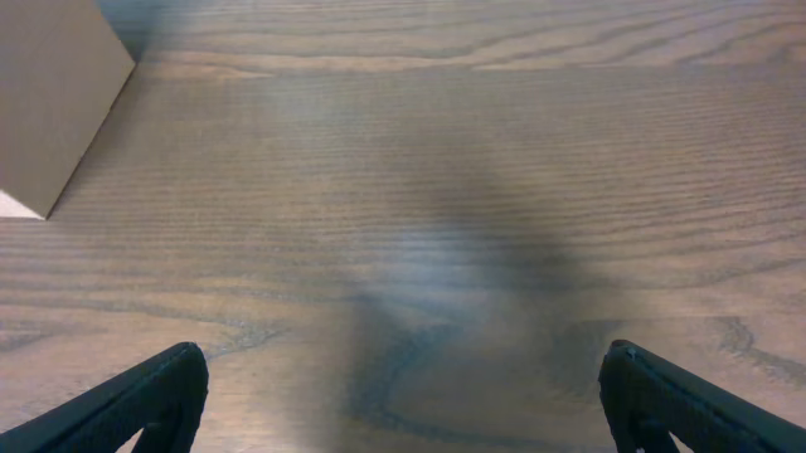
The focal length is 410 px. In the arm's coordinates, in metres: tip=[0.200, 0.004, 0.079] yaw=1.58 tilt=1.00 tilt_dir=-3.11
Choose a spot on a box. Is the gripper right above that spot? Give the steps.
Box: pixel (66, 61)
Where the gripper would land: (405, 423)
Error right in the image ~ -0.193 m
Error up in the image ~ 0.181 m
Image right, in the arm's axes = (cos(yaw), sin(yaw)) = (cos(1.58), sin(1.58)) = (-0.009, 1.000)
Image up, in the arm's axes = (-sin(yaw), cos(yaw)) = (-1.000, -0.009)
Move = error right * image right + error up * image up = -0.193 * (-0.009, 1.000) + 0.181 * (-1.000, -0.009) = (-0.179, -0.195) m
New position = tip + move = (0.200, 0.004) + (-0.179, -0.195) = (0.021, -0.191) m
Length of the move = sqrt((-0.179)**2 + (-0.195)**2) = 0.265 m
Lined up (within 0.02 m)? 0.265 >= 0.02, so no
